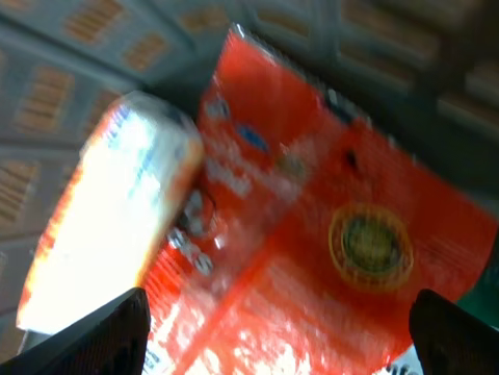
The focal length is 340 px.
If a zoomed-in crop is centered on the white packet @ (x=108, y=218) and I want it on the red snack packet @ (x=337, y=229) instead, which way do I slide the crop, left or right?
Right.
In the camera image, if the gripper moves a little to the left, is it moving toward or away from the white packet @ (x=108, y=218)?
Toward.
